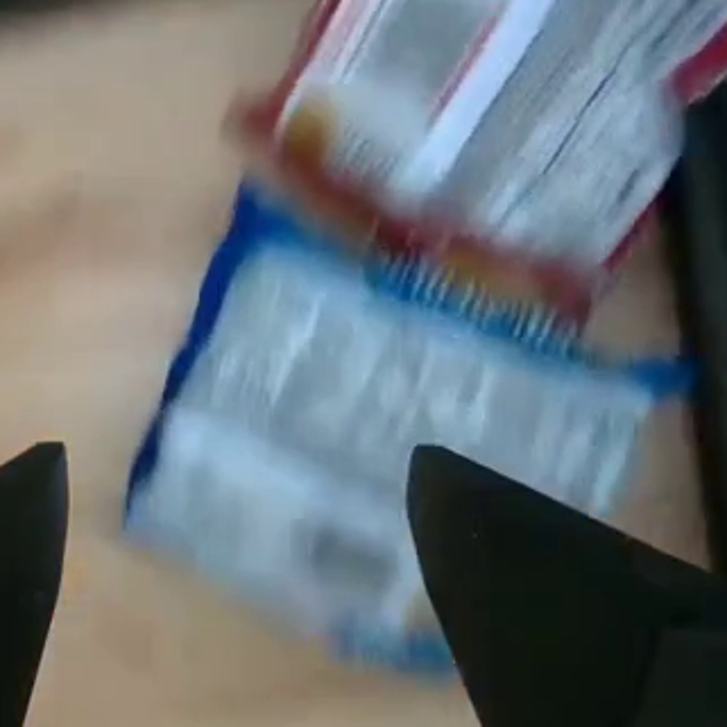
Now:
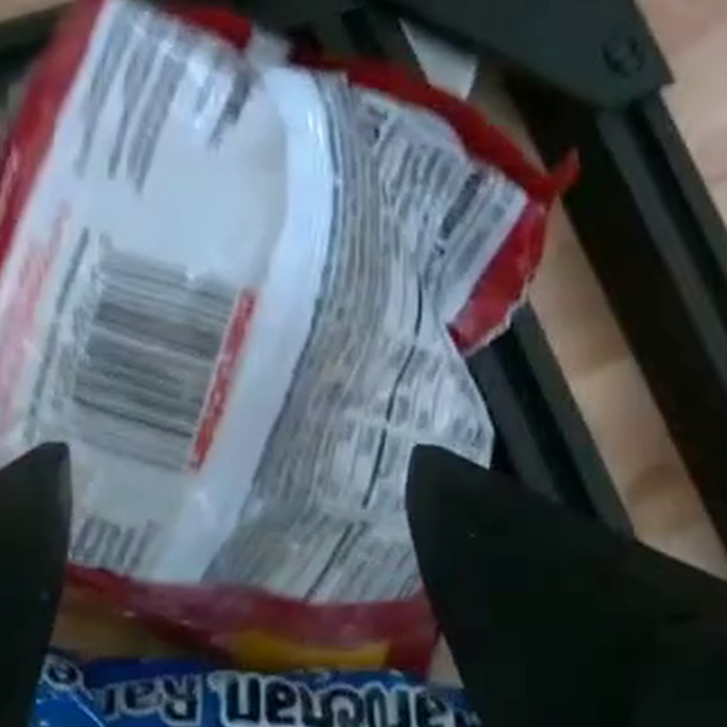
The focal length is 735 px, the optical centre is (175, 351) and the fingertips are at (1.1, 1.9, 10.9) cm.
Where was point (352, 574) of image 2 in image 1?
[532, 216]
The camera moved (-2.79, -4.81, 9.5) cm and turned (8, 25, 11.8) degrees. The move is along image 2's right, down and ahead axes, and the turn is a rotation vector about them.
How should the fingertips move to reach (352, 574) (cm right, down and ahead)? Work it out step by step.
Same point in image 1: (532, 216)
Lens distortion: small
With the camera's turn undone = (532, 216) rotated by (-8, -25, -11.8) degrees = (165, 298)
Disparity in y = 298 - 574 = -276 px
Pixels from centre = 298 - 351 = -53 px
Depth = (focal length · move down - pixels from centre · move ahead) / disparity = (735 · (-4.81) - (-53) · 9.5) / (-276) = (-3535.35 - (-503.5)) / (-276) = -3031.85 / (-276) = 11.0 cm
Right of the camera = (x - centre x) · depth / focal length = (352 - 175) · 11.0 / 735 = 2.6 cm
Down from the camera = (y - centre y) · depth / focal length = (574 - 351) · 11.0 / 735 = 3.3 cm
From the fingertips = (right, down, depth) - fingertips = (2.6, 3.3, 11.0) - (1.1, 1.9, 10.9) = (1.5, 1.4, 0.1) cm
Between the fingers? maybe
